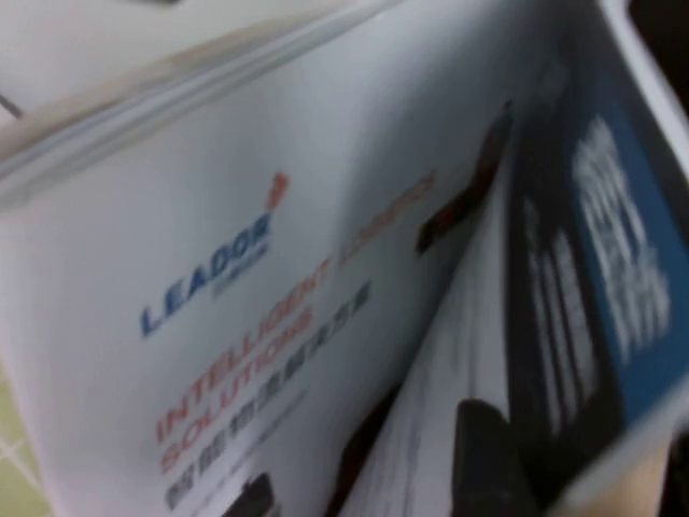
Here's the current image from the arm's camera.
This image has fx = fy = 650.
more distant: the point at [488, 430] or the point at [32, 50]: point at [32, 50]
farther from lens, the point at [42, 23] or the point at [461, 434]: point at [42, 23]
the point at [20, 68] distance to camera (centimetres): 52.9
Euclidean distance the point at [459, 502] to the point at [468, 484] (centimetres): 0.4
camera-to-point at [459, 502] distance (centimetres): 8.1
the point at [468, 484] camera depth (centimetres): 8.5
